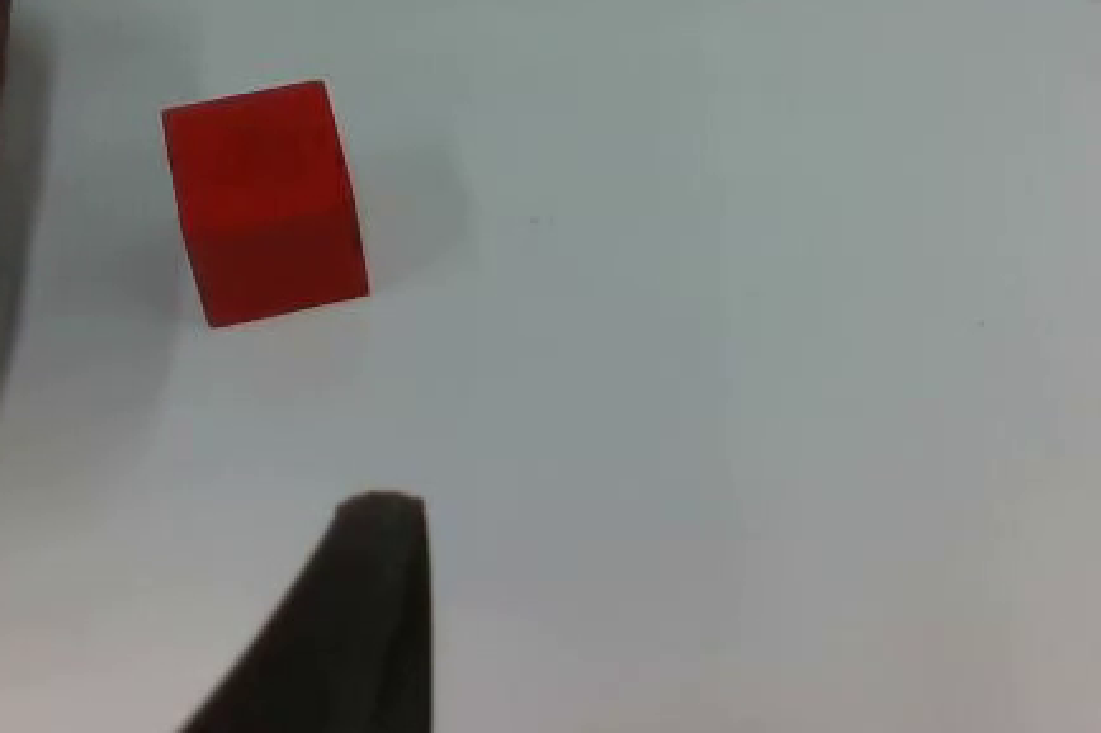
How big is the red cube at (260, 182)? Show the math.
Actual size ~ 6.5 cm
Opposite edges: (243, 96), (286, 310)
Size in pixels = sqrt((286 - 243)**2 + (310 - 96)**2) = 218 px
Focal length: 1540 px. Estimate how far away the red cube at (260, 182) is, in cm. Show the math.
Distance = focal length * actual size / size in pixels = 1540 * 6.5 / 218 = 45.9 cm
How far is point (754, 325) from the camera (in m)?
0.46
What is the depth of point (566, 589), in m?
0.41
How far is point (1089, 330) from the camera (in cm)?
45.6
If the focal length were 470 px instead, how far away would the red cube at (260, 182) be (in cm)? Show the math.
Distance = focal length * actual size / size in pixels = 470 * 6.5 / 218 = 14.0 cm
